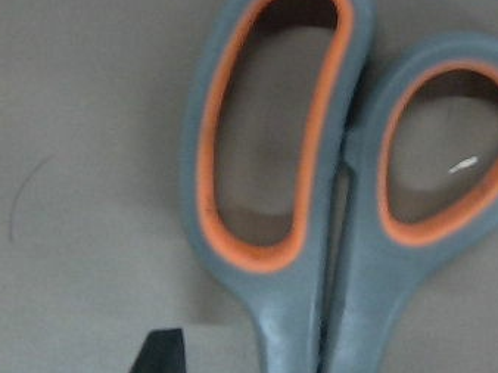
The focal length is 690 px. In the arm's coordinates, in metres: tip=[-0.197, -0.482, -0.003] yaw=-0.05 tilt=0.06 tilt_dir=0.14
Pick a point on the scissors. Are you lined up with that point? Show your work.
Scissors: pixel (321, 361)
Going straight down, the gripper lands at: (359, 351)
Error right in the picture ≈ -0.009 m
Error up in the picture ≈ -0.001 m
Picture right, in the arm's axes = (cos(yaw), sin(yaw)) = (cos(-0.05), sin(-0.05)) = (0.999, -0.050)
Picture up, in the arm's axes = (-sin(yaw), cos(yaw)) = (0.050, 0.999)
Move = error right × picture right + error up × picture up = -0.009 × (0.999, -0.050) + (-0.001) × (0.050, 0.999) = (-0.009, -0.001) m
New position = tip + move = (-0.197, -0.482) + (-0.009, -0.001) = (-0.206, -0.483) m
Length of the move = √((-0.009)² + (-0.001)²) = 0.009 m
Lined up (within 0.02 m)? 0.009 < 0.02, so yes
